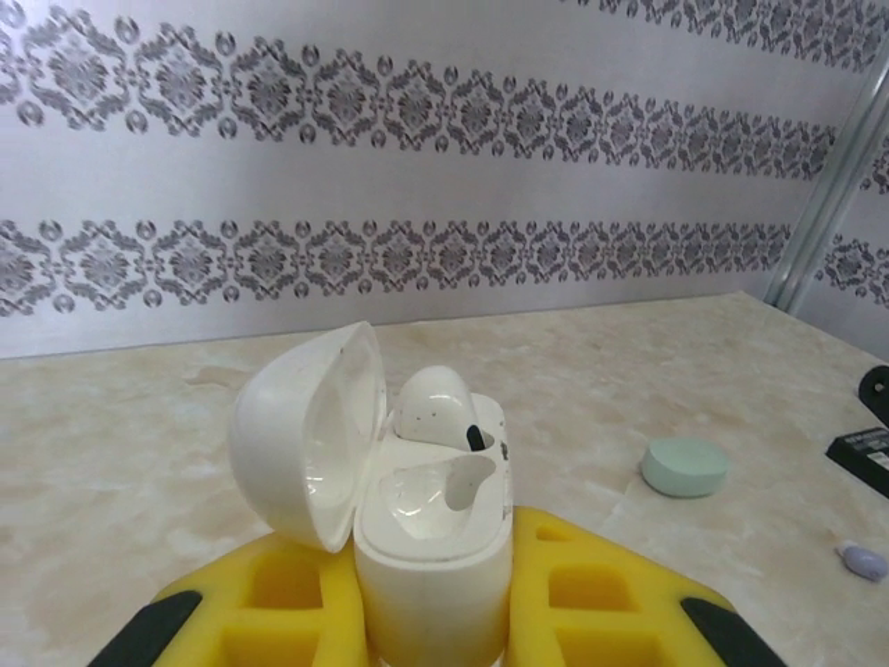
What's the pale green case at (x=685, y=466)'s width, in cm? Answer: About 6.0 centimetres across.
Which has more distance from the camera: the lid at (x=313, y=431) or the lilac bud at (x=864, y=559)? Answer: The lilac bud, it's more distant.
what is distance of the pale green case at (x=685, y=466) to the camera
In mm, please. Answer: About 374 millimetres from the camera.
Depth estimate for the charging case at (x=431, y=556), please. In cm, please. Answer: It's 6.1 centimetres away.
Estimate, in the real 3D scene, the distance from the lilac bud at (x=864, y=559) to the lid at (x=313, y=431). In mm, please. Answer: I get 408 millimetres.
